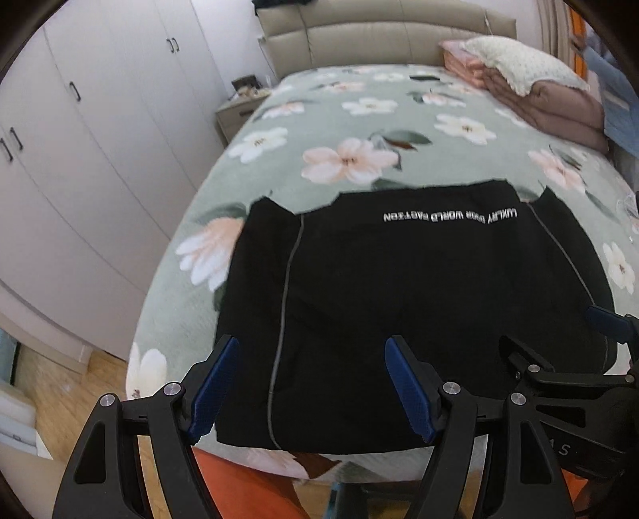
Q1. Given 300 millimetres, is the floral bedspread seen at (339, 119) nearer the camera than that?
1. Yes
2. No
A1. 2.

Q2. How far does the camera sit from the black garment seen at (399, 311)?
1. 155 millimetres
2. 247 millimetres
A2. 2.

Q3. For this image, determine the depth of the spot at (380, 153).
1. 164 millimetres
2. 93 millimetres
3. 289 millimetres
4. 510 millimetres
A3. 4.

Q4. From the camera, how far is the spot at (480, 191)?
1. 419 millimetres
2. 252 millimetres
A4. 2.

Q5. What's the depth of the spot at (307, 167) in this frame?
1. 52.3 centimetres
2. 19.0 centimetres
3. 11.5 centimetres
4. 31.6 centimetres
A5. 1.

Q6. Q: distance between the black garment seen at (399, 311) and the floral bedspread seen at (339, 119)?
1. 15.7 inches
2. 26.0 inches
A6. 2.

